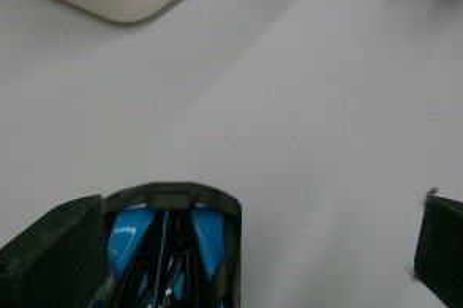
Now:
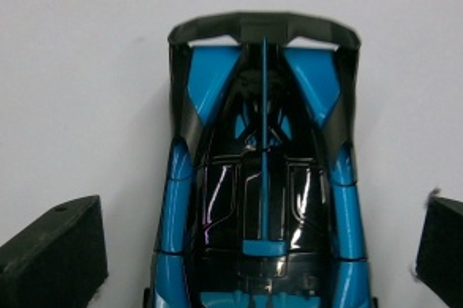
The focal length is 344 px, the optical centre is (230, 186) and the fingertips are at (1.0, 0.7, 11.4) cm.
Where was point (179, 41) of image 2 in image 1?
[105, 210]
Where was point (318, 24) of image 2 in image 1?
[211, 194]
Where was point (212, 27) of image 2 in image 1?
[131, 197]
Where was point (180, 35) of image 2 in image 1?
[105, 206]
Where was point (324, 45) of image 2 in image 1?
[217, 209]
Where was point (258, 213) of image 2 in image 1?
out of view
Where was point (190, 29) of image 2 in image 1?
[113, 200]
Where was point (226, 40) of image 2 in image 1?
[144, 205]
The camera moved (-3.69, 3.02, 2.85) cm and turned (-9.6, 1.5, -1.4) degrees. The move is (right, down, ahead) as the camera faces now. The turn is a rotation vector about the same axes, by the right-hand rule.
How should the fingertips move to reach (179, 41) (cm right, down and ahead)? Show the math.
In image 1: (105, 210)
Lens distortion: small
Corrected for the turn = (105, 210) rotated by (9.6, -1.5, 1.4) degrees = (94, 149)
Disparity in y = 149 - 41 = 108 px
Pixels from centre = 149 - 186 = -37 px
Depth = (focal length × move down - pixels from centre × move ahead) / disparity = (344 × 3.02 - (-37) × 2.85) / 108 = (1038.88 - (-105.45)) / 108 = 1144.33 / 108 = 10.6 cm
Right of the camera = (x - centre x) × depth / focal length = (179 - 230) × 10.6 / 344 = -1.6 cm
Down from the camera = (y - centre y) × depth / focal length = (41 - 186) × 10.6 / 344 = -4.5 cm
From the fingertips = (right, down, depth) - fingertips = (-1.6, -4.5, 10.6) - (1.0, 0.7, 11.4) = (-2.6, -5.2, -0.8) cm
Between the fingers? no
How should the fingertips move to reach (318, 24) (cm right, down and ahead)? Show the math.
In image 1: (211, 194)
Lens distortion: small
Corrected for the turn = (211, 194) rotated by (9.6, -1.5, 1.4) degrees = (202, 135)
Disparity in x = 202 - 318 = -116 px
Pixels from centre = 202 - 230 = -28 px
Depth = (focal length × move right - pixels from centre × move ahead) / disparity = (344 × (-3.69) - (-28) × 2.85) / (-116) = (-1269.36 - (-79.8)) / (-116) = -1189.56 / (-116) = 10.3 cm
Right of the camera = (x - centre x) × depth / focal length = (318 - 230) × 10.3 / 344 = 2.6 cm
Down from the camera = (y - centre y) × depth / focal length = (24 - 186) × 10.3 / 344 = -4.9 cm
From the fingertips = (right, down, depth) - fingertips = (2.6, -4.9, 10.3) - (1.0, 0.7, 11.4) = (1.6, -5.6, -1.1) cm
Between the fingers? no
